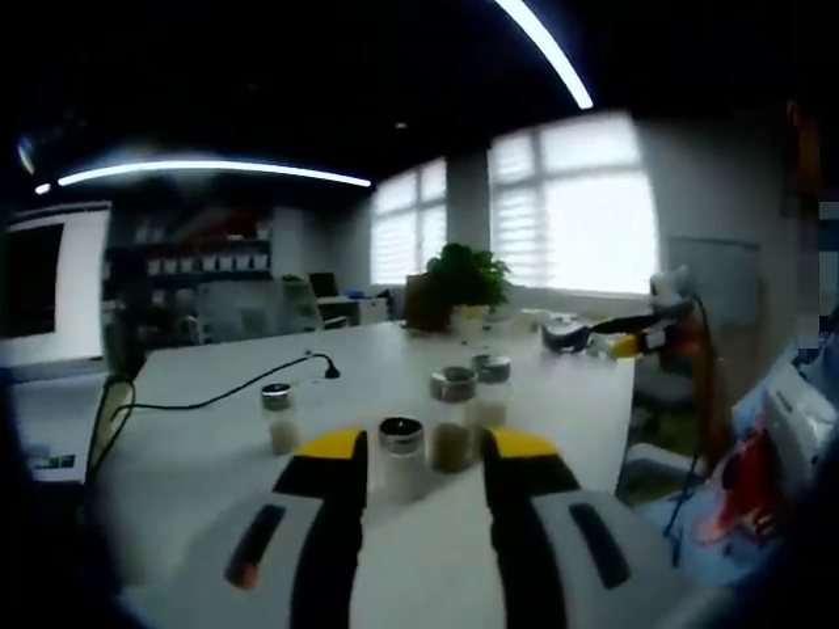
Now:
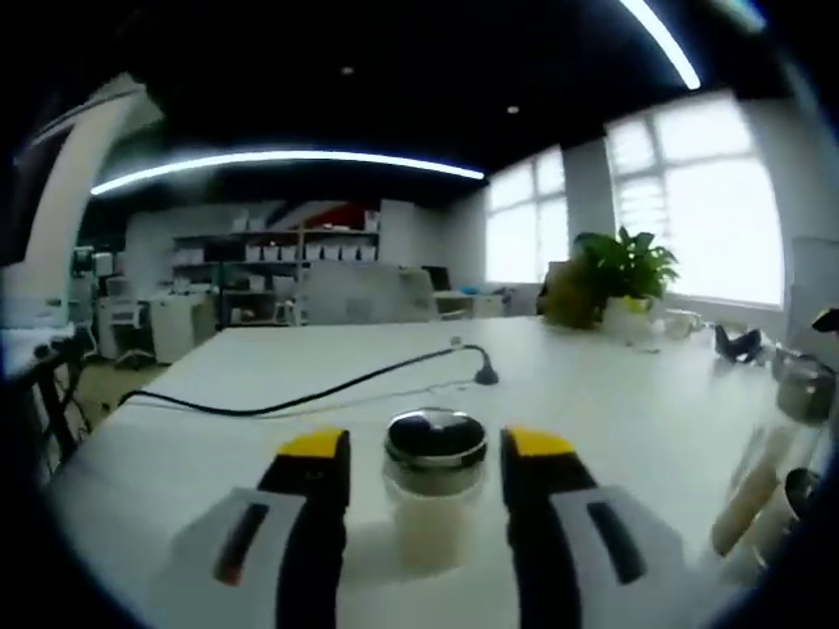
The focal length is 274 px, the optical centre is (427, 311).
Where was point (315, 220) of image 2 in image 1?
[210, 230]
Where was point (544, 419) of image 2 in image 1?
[360, 396]
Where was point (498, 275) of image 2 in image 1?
[382, 278]
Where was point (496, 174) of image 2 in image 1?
[383, 182]
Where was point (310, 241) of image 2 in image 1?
[206, 252]
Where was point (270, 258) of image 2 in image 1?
[170, 270]
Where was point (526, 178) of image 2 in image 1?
[410, 186]
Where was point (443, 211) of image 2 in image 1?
[331, 218]
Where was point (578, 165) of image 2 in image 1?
[460, 176]
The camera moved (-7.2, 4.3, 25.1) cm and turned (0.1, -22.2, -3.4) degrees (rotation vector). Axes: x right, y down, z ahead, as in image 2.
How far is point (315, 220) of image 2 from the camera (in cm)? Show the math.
In image 1: (210, 230)
Lens distortion: too large to triangulate
Depth by eye ≈ 453.9 cm
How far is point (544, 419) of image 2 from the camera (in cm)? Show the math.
In image 1: (360, 396)
Lens distortion: too large to triangulate
Depth by eye ≈ 27.4 cm
